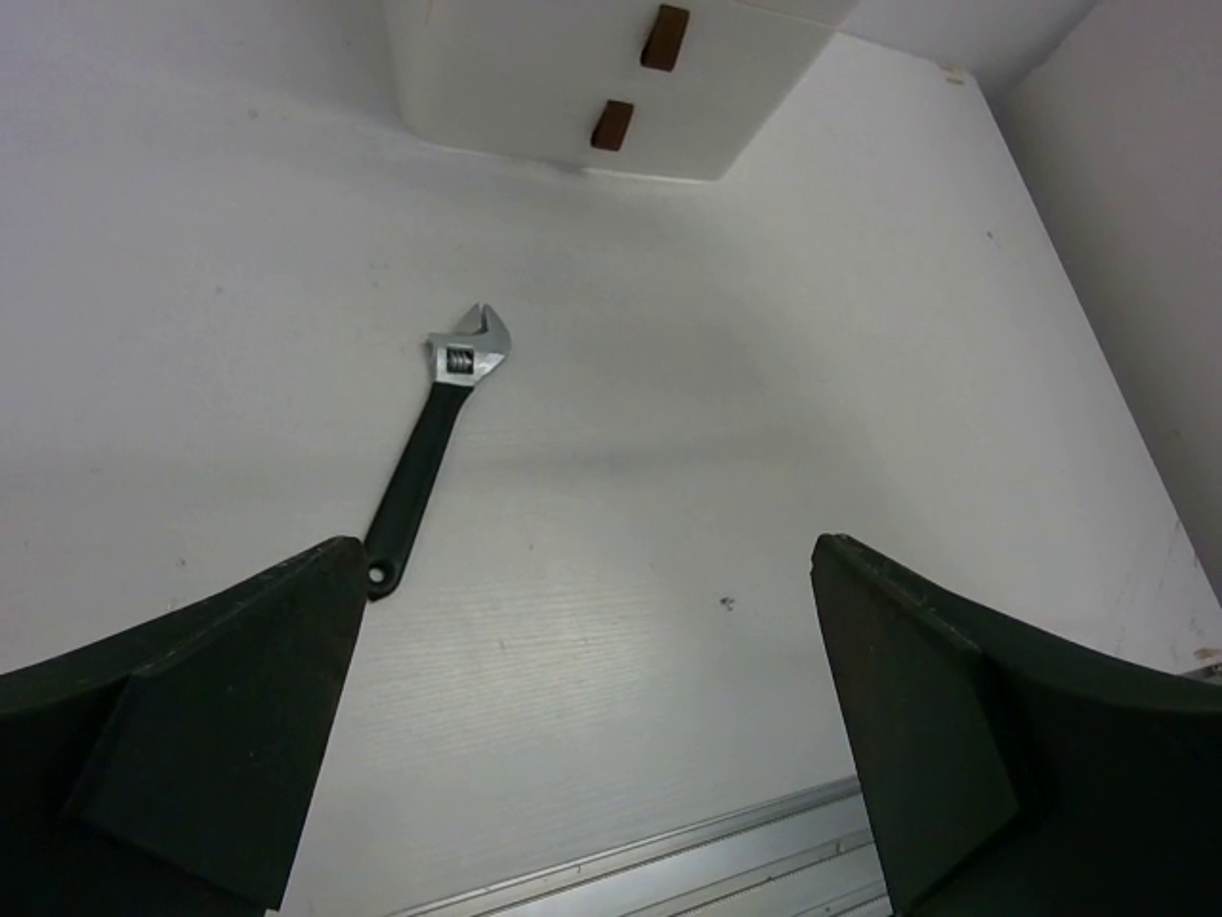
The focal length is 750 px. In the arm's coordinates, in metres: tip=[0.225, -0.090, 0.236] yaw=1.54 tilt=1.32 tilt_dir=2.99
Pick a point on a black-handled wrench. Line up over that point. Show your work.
Black-handled wrench: at (472, 352)
Going straight down, the gripper lands at: (398, 692)
Offset right in the picture ≈ 0.020 m
Offset up in the picture ≈ 0.192 m
Picture right, in the arm's axes = (cos(yaw), sin(yaw)) = (cos(1.54), sin(1.54)) = (0.031, 1.000)
Picture up, in the arm's axes = (-sin(yaw), cos(yaw)) = (-1.000, 0.031)
Move = offset right × picture right + offset up × picture up = 0.020 × (0.031, 1.000) + 0.192 × (-1.000, 0.031) = (-0.191, 0.026) m
Target = tip + move = (0.225, -0.090) + (-0.191, 0.026) = (0.034, -0.064) m
Distance to move = √((-0.191)² + 0.026²) = 0.193 m
Already lined up (within 0.02 m)? 0.193 ≥ 0.02, so no
